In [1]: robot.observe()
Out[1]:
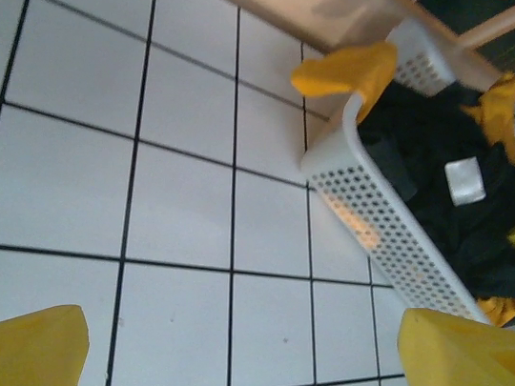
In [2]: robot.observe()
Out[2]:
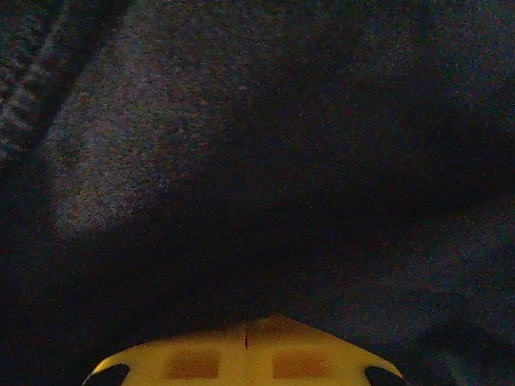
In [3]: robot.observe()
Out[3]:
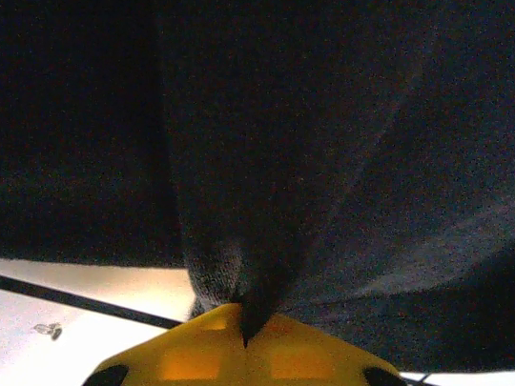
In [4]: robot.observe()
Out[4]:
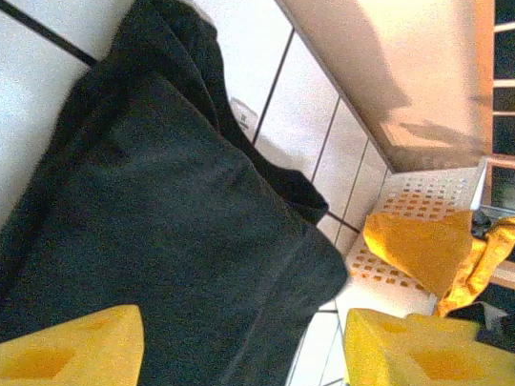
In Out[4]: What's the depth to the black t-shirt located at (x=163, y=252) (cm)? 18 cm
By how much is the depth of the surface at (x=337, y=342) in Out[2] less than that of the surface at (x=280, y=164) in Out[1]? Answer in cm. 34 cm
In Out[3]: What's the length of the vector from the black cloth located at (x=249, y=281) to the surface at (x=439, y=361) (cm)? 11 cm
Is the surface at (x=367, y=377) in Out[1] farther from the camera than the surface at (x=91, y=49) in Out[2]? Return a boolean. True
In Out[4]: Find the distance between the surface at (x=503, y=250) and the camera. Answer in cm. 51 cm
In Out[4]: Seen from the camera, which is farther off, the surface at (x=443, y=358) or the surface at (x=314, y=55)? The surface at (x=314, y=55)
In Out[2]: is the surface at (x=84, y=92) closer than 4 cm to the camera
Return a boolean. False
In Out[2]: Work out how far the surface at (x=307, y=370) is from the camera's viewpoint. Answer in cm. 7 cm
